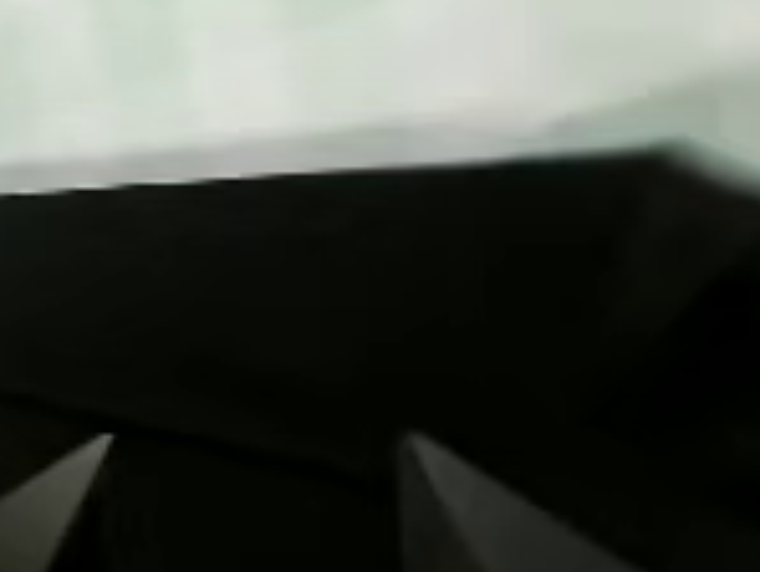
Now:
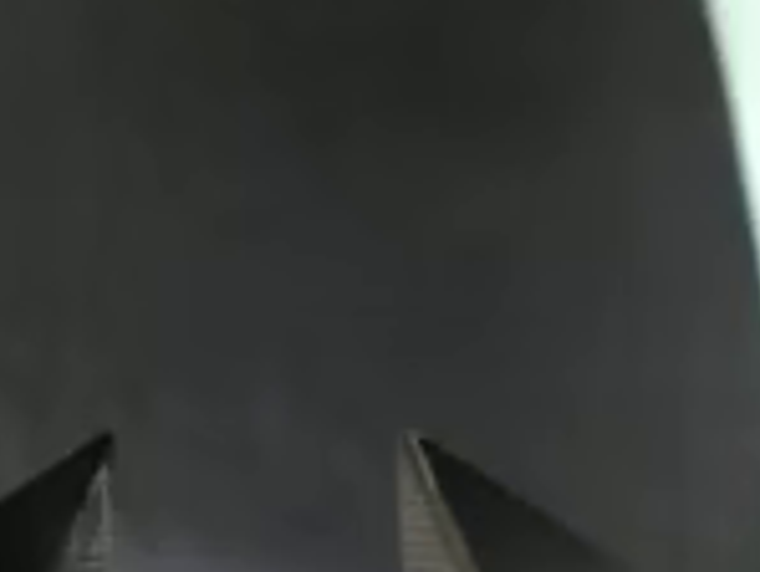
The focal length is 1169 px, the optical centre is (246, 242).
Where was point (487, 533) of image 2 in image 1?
on the gripper
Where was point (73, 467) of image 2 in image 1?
on the gripper
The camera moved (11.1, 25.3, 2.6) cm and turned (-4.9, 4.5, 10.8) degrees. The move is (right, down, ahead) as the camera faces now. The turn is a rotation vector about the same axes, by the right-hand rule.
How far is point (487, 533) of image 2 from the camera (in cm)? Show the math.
In image 1: it moves with the camera, so can't triangulate
Estimated depth ≈ 15.3 cm
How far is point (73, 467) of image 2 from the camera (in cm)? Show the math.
In image 1: it moves with the camera, so can't triangulate
Estimated depth ≈ 17.6 cm
